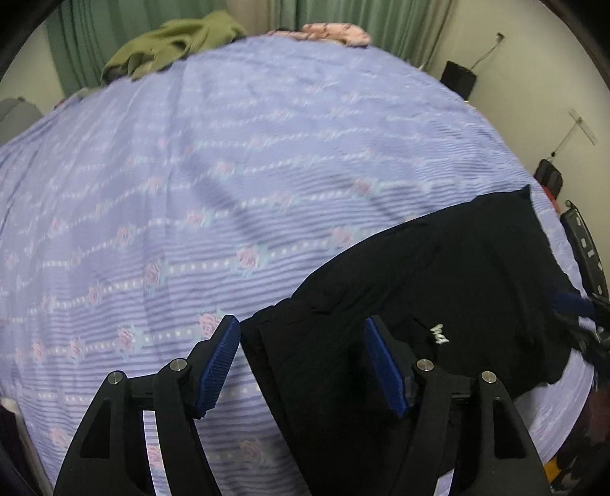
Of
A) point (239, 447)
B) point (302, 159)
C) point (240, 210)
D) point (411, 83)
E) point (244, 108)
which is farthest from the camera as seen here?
point (411, 83)

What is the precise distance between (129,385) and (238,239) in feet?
0.492

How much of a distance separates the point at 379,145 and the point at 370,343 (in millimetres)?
266

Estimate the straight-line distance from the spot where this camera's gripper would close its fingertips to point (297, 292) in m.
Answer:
0.038

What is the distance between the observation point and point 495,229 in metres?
0.228

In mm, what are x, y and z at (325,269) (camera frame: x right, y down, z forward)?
(17, 8, 173)

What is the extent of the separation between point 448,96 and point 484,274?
670mm

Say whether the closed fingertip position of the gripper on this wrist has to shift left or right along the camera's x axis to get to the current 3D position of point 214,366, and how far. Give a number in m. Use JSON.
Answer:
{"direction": "left", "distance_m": 0.033}

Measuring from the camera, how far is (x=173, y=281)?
174 millimetres

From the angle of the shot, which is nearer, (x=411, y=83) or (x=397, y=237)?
(x=397, y=237)

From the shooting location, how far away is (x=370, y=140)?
276 millimetres

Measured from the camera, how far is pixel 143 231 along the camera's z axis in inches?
7.46

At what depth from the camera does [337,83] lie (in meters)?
0.366

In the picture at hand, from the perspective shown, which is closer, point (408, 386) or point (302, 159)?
point (408, 386)

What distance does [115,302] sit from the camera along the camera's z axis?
0.528 ft

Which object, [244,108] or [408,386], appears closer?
[408,386]

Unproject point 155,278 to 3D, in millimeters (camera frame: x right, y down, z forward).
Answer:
(-125, 16, 174)

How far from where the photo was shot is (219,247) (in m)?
0.191

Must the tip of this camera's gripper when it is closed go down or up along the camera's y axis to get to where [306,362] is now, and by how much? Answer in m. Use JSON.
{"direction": "down", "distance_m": 0.031}

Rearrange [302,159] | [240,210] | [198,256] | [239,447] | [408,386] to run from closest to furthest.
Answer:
[408,386], [239,447], [198,256], [240,210], [302,159]

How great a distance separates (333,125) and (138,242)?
10.91 inches

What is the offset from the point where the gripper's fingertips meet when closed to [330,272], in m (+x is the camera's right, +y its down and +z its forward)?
(0.021, -0.026, 0.040)

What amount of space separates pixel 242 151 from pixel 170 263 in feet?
0.485

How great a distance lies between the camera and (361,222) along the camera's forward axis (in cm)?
21.6

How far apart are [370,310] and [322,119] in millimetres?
265

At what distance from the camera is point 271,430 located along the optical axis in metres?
0.133

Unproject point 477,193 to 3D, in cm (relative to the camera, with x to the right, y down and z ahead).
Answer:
(26.3, -9.8, 26.8)
